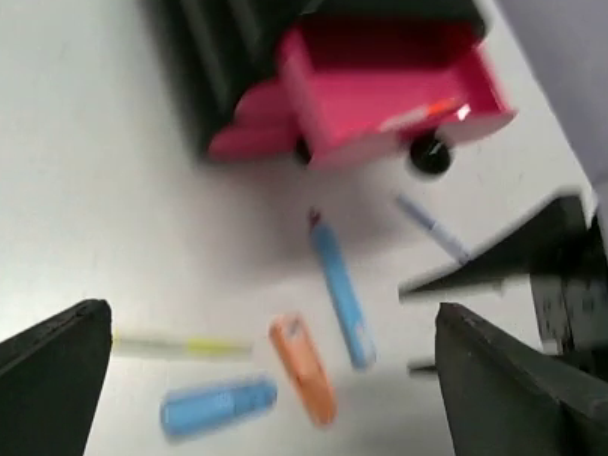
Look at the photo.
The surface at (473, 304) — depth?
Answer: The camera is 22.3 inches from the surface at (473, 304).
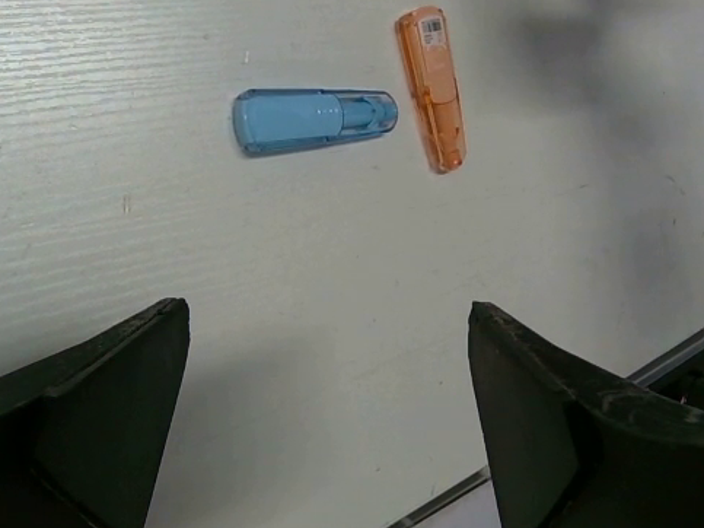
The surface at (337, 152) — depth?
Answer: The camera is 11.0 inches from the surface at (337, 152).
